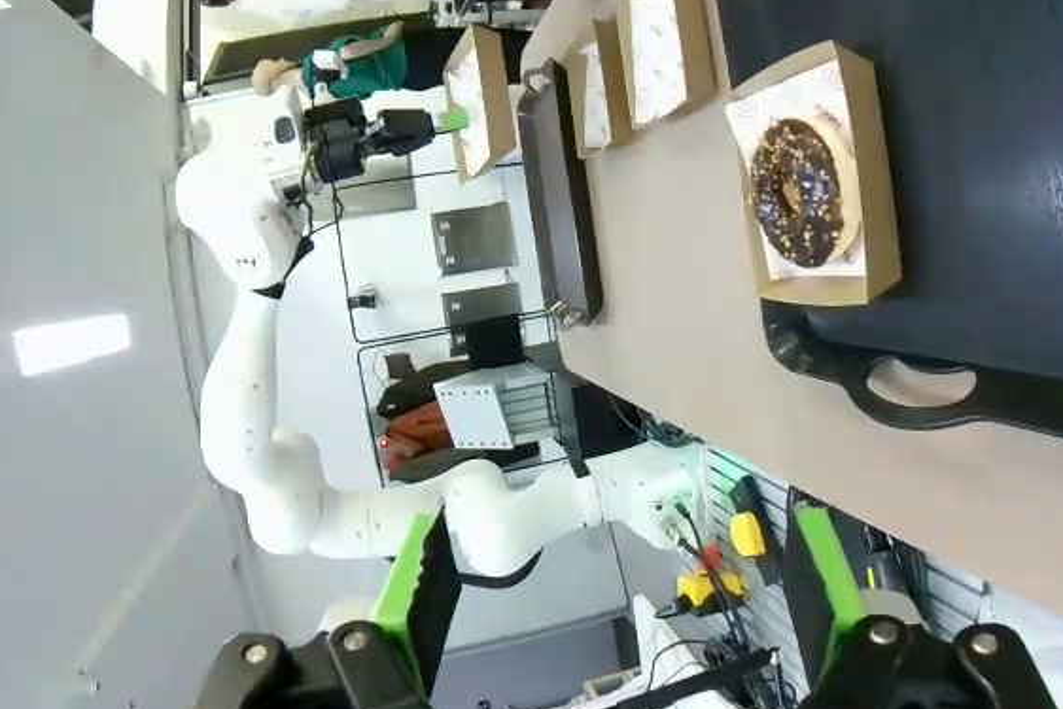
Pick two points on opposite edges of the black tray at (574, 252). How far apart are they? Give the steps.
Physical span ≈ 41.0 cm
Opposite edges: (539, 68), (578, 322)
Apparent span = sqrt((578 - 539)^2 + (322 - 68)^2) = 257 px
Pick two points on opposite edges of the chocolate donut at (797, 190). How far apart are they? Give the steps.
Physical span ≈ 9.2 cm
Opposite edges: (786, 119), (806, 267)
Apparent span = sqrt((806 - 786)^2 + (267 - 119)^2) = 149 px
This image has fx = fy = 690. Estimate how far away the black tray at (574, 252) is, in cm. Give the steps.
Depth = focal length * physical span / apparent span = 690 * 41.0 / 257 = 110.1 cm
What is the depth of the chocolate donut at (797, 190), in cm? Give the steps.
Depth = focal length * physical span / apparent span = 690 * 9.2 / 149 = 42.6 cm
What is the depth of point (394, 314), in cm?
412.9
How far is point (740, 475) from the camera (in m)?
0.961
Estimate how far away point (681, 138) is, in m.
0.626
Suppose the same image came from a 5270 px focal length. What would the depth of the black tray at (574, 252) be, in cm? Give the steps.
Depth = focal length * physical span / apparent span = 5270 * 41.0 / 257 = 840.7 cm
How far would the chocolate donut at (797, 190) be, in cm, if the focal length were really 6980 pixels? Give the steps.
Depth = focal length * physical span / apparent span = 6980 * 9.2 / 149 = 431.0 cm
